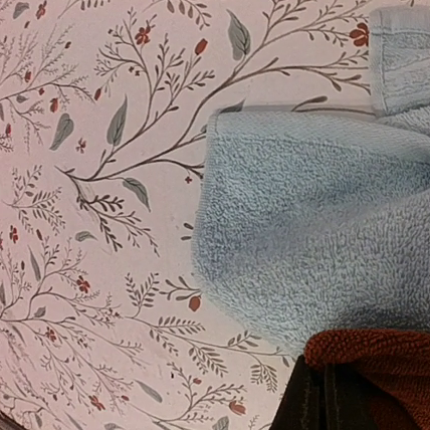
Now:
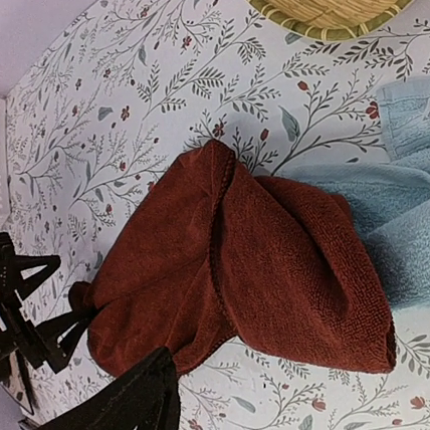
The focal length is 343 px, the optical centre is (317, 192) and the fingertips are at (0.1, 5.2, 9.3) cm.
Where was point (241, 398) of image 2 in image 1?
[145, 384]
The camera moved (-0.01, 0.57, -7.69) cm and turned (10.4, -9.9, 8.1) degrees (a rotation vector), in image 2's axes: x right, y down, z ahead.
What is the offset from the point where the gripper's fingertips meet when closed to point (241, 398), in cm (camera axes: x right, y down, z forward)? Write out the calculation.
Same point in image 1: (145, 384)
Lens distortion: too large to triangulate
Depth by eye ≈ 27.0 cm
Right of the camera ≈ -7.0 cm
Down from the camera ≈ 18.8 cm
From the fingertips = (right, down, depth) - fingertips = (-7.0, 18.8, 27.0) - (0.1, 5.2, 9.3) = (-7.1, 13.6, 17.7) cm
Is that point where the fingertips would close? no
